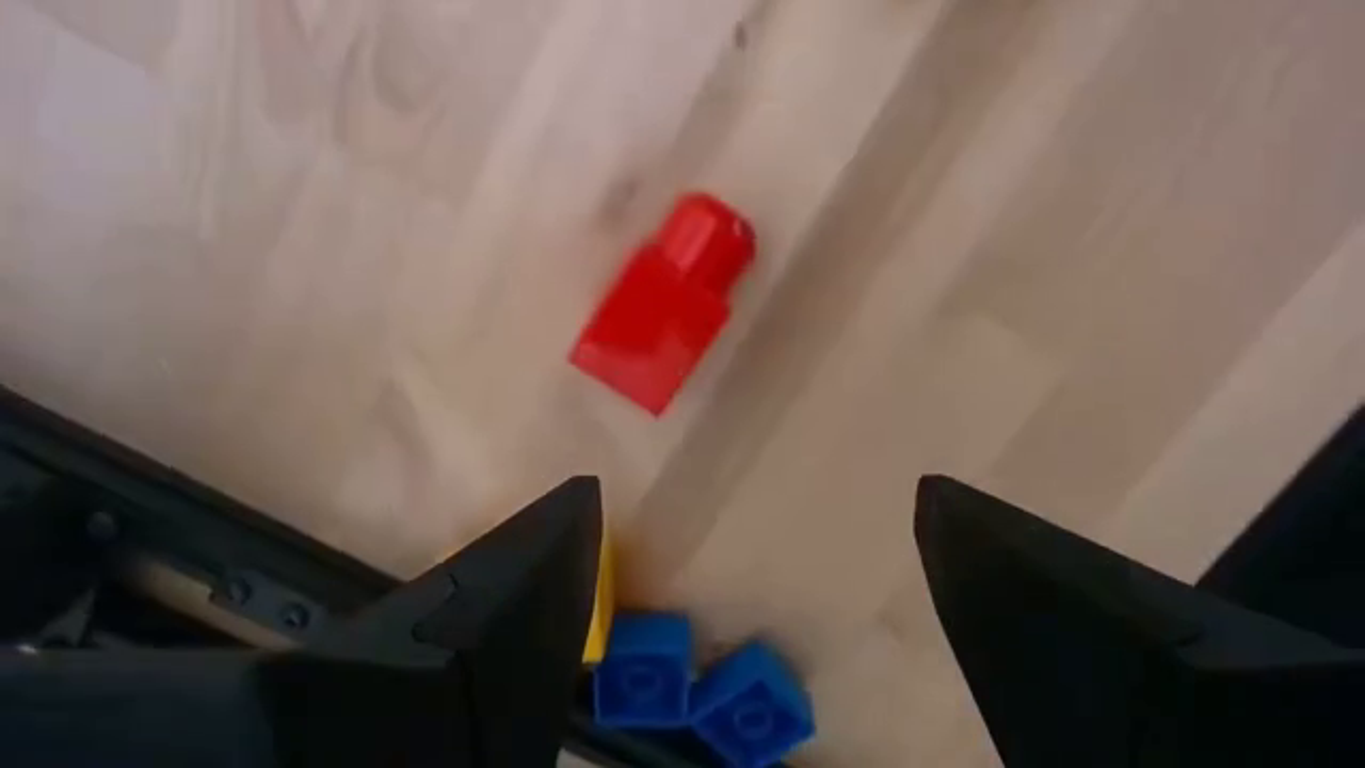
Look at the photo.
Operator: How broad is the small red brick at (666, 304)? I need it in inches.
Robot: 1.2 in
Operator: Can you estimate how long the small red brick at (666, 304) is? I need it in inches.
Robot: 2.4 in
